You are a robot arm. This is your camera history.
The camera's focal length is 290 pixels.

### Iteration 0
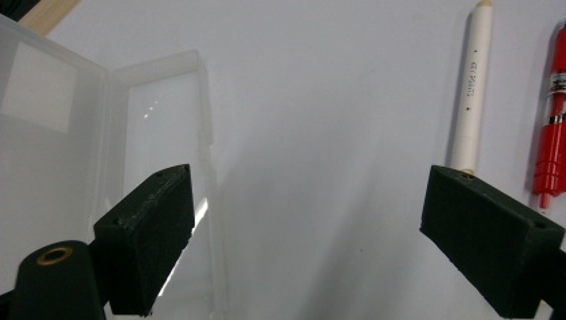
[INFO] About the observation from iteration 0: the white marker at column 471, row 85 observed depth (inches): 7.3

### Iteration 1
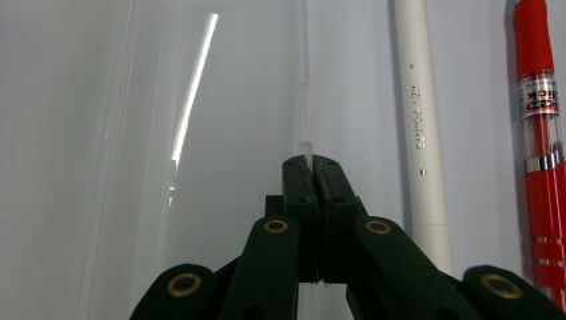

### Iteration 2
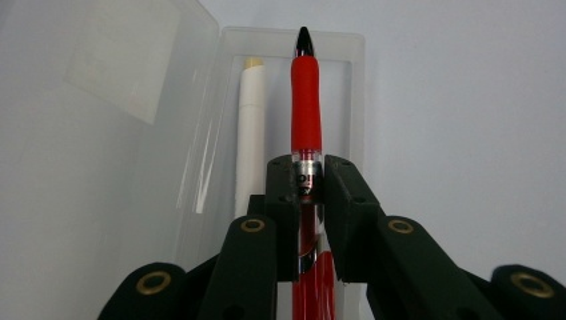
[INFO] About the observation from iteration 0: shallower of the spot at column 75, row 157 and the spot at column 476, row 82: spot at column 476, row 82
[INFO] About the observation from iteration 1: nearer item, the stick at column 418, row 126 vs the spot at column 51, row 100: stick at column 418, row 126
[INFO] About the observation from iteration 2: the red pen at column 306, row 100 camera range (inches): 3.6
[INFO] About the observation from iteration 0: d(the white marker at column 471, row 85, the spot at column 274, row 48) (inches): 5.7
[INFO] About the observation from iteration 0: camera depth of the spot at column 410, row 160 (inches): 7.2
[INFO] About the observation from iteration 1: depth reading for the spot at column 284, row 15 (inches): 6.0
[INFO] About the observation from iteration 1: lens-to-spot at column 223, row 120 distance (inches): 5.6
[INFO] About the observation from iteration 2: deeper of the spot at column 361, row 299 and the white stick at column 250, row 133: white stick at column 250, row 133
